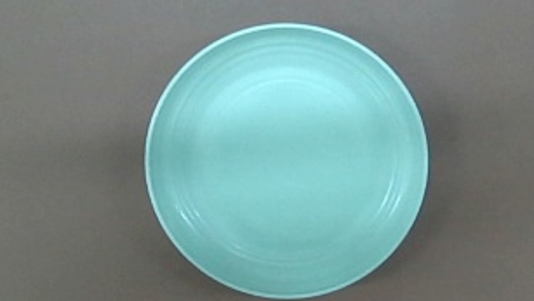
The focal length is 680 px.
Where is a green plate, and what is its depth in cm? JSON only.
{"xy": [287, 152], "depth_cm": 49.2}
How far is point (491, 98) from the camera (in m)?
0.49
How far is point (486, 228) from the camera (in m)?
0.51
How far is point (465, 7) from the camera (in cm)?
47.5
